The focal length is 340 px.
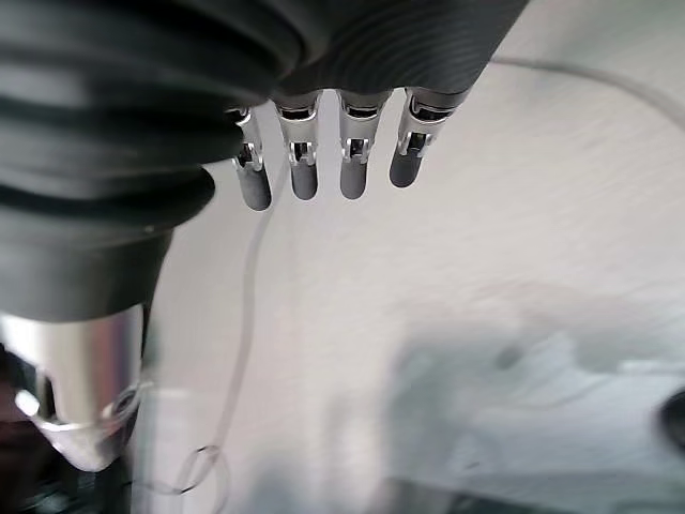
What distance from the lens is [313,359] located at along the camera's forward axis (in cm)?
72.3

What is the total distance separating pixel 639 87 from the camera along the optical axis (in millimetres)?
471

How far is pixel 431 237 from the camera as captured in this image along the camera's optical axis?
2.017ft

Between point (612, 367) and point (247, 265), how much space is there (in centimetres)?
77.1

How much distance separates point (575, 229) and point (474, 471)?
38.1 cm

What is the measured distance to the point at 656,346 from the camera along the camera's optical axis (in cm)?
41.0

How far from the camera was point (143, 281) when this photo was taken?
0.197 ft

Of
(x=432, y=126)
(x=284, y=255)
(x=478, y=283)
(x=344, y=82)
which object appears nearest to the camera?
(x=344, y=82)

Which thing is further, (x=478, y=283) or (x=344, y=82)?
(x=478, y=283)

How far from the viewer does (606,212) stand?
1.535 ft

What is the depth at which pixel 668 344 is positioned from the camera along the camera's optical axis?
405mm

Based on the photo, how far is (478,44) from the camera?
2.82 inches

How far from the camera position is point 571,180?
1.645 ft

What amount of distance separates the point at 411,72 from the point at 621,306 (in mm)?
523

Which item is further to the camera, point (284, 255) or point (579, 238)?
point (284, 255)

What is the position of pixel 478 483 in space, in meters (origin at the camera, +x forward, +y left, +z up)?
(0.493, -0.223, -0.308)

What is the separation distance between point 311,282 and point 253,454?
0.421 m

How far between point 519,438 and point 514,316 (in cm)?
17.0

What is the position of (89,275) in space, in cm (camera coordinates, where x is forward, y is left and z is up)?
(5.1, 3.6, -0.1)

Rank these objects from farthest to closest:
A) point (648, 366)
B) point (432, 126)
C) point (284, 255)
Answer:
1. point (284, 255)
2. point (648, 366)
3. point (432, 126)

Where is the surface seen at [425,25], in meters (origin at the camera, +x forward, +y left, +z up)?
(0.063, -0.019, 0.046)

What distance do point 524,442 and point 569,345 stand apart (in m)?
0.148

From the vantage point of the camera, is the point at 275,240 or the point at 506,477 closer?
the point at 506,477
